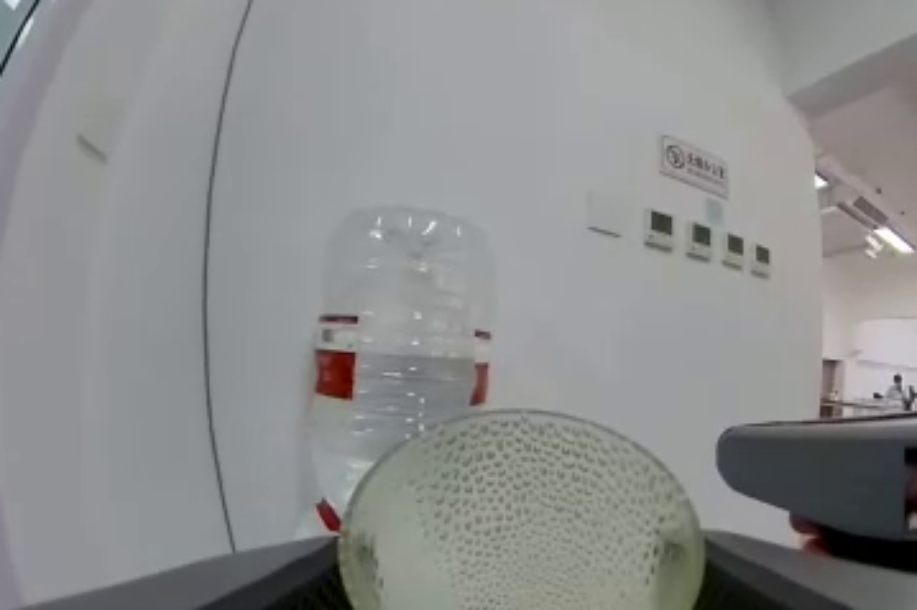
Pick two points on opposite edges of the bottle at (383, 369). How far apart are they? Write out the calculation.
Real size ~ 21.9 cm
Edge pixels: (317, 364), (485, 379)
Apparent size = sqrt((485 - 317)**2 + (379 - 364)**2) = 169 px
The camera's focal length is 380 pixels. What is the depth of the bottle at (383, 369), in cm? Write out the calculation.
Depth = focal length * real size / apparent size = 380 * 21.9 / 169 = 49.2 cm
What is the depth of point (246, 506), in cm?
57.4
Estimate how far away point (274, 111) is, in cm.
59.3
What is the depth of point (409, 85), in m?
0.686
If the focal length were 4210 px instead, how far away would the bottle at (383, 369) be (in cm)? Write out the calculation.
Depth = focal length * real size / apparent size = 4210 * 21.9 / 169 = 545.6 cm
